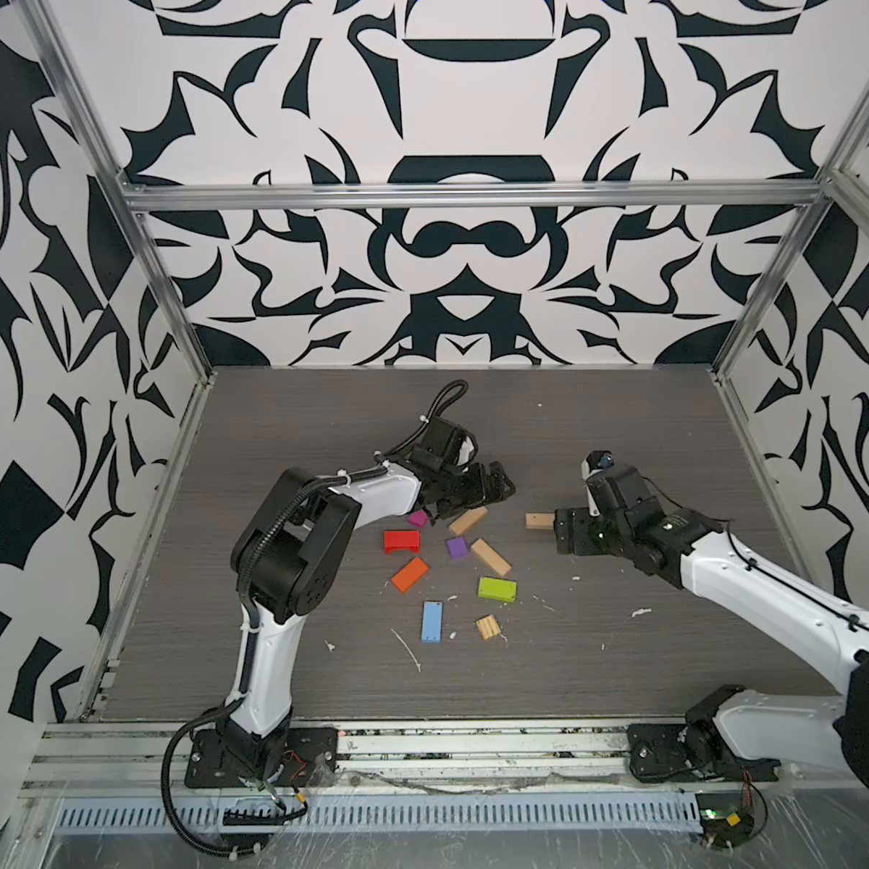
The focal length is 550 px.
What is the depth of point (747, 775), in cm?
73.3
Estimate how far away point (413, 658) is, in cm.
84.1
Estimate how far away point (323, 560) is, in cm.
53.8
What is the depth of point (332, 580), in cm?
58.5
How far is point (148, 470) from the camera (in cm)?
104.8
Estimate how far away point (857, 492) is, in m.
0.883
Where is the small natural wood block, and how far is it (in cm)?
(489, 626), 86.0 cm
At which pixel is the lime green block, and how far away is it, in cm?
(492, 588), 90.0 cm
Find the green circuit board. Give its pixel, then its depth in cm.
(727, 820), 71.2 cm
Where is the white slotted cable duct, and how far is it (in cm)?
(608, 812), 71.9 cm
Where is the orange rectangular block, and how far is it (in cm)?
(416, 568), 92.2 cm
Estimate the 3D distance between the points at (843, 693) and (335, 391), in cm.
101.3
